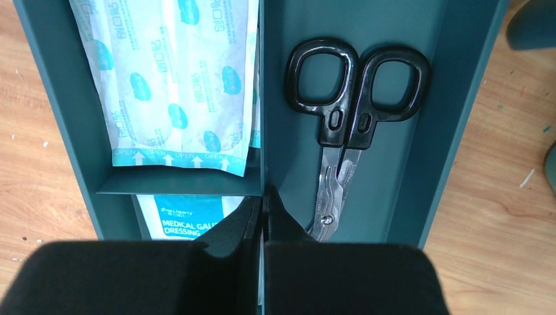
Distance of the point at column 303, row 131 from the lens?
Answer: 5.4 inches
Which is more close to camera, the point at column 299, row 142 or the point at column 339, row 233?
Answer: The point at column 299, row 142
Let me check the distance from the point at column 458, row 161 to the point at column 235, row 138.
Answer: 4.6 inches
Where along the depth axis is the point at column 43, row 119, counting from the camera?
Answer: 5.3 inches
